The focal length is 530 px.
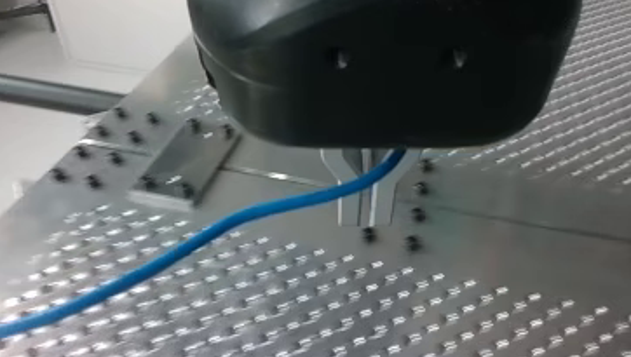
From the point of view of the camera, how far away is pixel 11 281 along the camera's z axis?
33.0 cm

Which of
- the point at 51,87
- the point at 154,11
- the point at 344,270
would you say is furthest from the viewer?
the point at 154,11

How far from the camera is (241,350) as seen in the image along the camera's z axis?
29.6 cm

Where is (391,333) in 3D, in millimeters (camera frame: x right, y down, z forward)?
(44, 90, 306)

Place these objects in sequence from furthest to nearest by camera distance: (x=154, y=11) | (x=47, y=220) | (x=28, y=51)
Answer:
(x=28, y=51)
(x=154, y=11)
(x=47, y=220)

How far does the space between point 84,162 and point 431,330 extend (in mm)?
293

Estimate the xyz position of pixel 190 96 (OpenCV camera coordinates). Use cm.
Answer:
(-11.7, -7.7, 50.3)

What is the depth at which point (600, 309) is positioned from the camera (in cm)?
32.3

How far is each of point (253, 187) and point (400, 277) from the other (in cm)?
13.4

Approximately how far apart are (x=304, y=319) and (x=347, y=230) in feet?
0.263

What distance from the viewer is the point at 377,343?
0.300 metres

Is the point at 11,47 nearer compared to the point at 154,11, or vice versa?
the point at 154,11

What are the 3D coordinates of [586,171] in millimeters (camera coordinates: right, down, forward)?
(220, -6, 428)

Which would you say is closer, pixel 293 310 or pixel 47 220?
pixel 293 310

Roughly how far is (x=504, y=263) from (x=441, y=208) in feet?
0.206

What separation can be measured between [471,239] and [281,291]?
138 mm

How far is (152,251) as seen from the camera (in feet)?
1.154

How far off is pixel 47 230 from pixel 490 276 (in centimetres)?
29.8

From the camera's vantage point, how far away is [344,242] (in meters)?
0.362

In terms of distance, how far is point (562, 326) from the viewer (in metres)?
0.312

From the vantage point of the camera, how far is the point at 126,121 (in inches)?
18.46

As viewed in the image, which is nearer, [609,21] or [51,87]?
[51,87]

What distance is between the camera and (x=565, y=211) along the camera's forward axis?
0.390 meters
